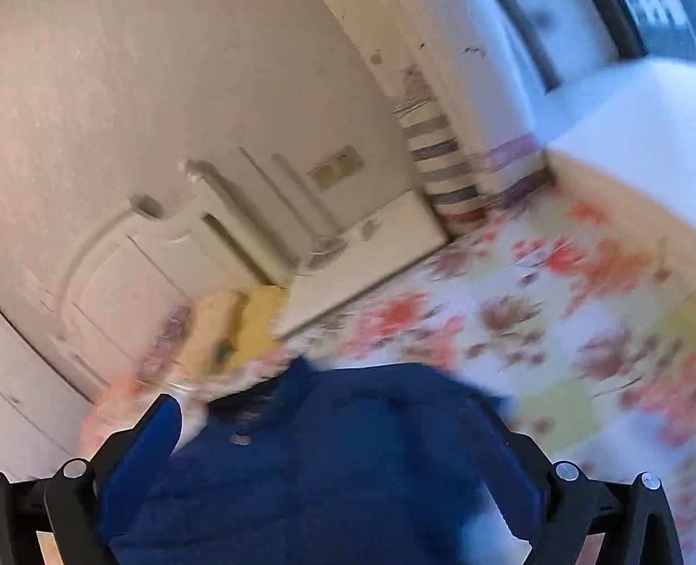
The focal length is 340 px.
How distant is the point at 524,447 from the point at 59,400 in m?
2.658

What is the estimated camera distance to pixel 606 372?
21.1 centimetres

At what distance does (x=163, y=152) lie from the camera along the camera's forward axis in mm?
1064

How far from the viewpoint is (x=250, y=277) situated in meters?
1.288

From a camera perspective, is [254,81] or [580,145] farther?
[254,81]

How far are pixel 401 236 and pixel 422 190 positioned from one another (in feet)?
0.995

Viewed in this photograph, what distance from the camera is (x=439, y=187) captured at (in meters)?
0.835

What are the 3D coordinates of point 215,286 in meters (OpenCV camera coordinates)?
(-0.531, 0.013, 1.314)

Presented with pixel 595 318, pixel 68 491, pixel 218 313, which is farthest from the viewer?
pixel 218 313

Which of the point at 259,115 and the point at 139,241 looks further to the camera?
the point at 139,241

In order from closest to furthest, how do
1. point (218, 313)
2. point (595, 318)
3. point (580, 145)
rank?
point (595, 318) < point (580, 145) < point (218, 313)

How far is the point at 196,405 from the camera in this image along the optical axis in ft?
1.925

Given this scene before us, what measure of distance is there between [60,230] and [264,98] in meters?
1.174

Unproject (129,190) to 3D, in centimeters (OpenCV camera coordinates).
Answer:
(-85.4, -38.4, 113.0)

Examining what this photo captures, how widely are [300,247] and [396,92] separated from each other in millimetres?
690

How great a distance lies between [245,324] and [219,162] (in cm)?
58.3

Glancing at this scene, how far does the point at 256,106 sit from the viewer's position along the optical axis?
3.281 feet

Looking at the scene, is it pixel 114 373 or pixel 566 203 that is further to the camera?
pixel 114 373

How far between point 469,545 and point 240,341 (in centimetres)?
102.7

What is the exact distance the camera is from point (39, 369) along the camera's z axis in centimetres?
159.6

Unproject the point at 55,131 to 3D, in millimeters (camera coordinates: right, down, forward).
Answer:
(-1216, -682, 953)

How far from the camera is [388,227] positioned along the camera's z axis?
102.2cm

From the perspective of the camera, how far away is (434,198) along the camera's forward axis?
87.0cm
